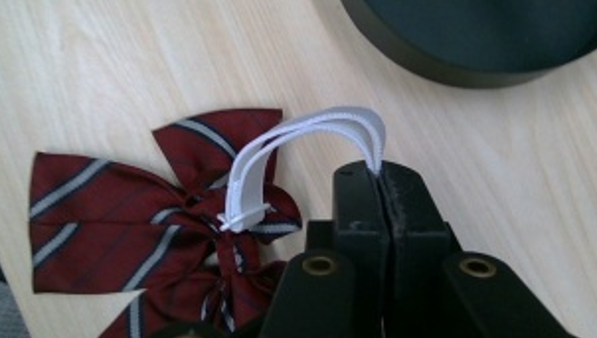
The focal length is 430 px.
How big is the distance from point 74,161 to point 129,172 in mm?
27

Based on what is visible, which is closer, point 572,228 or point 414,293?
point 414,293

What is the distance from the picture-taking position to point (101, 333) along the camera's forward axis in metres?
0.202

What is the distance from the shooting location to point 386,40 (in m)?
0.194

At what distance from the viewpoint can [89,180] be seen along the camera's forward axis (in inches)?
7.95

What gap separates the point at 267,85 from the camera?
209 millimetres

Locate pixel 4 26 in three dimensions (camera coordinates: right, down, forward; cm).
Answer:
(-13.9, -6.8, 21.2)

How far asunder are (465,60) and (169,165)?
0.151 m

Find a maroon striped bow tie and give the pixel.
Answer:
(137, 224)

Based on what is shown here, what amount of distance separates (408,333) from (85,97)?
189mm

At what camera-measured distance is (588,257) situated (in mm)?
201

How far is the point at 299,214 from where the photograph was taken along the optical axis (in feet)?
0.663

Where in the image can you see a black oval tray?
(463, 66)

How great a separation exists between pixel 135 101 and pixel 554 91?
0.674 ft

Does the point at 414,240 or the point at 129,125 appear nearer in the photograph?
the point at 414,240

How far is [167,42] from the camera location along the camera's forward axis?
0.691ft

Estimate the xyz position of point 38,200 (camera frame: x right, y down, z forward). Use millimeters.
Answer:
(-118, 14, 204)

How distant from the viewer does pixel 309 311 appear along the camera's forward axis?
0.200 ft
